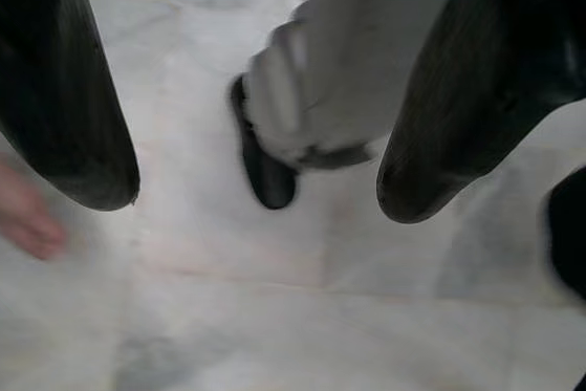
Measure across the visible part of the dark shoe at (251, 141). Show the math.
True size: about 15.3 cm
Endpoints: (232, 107), (288, 205)
Size in pixels = sqrt((288 - 232)^2 + (205 - 107)^2) = 113 px
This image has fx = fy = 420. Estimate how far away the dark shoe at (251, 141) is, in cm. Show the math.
Depth = focal length * true size / size in pixels = 420 * 15.3 / 113 = 56.9 cm
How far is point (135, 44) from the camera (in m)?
0.56
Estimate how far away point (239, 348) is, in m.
0.58
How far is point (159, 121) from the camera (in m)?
0.57
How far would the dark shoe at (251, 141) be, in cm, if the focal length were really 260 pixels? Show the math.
Depth = focal length * true size / size in pixels = 260 * 15.3 / 113 = 35.2 cm
